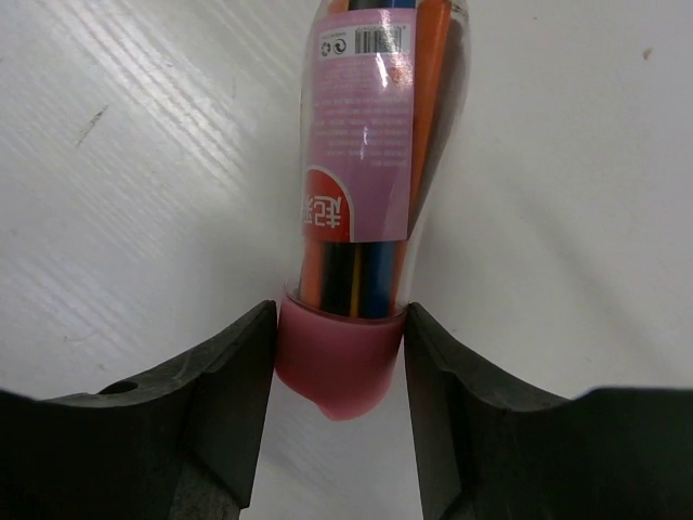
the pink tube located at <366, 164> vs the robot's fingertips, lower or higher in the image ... Higher.
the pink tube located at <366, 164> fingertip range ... 5.7 cm.
